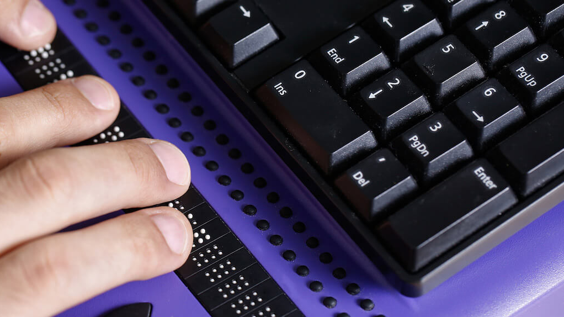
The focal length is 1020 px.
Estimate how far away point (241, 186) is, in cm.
31.2
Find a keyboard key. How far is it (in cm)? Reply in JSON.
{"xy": [446, 214], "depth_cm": 27.7}
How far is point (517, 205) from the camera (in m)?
0.283
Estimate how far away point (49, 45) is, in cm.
33.8
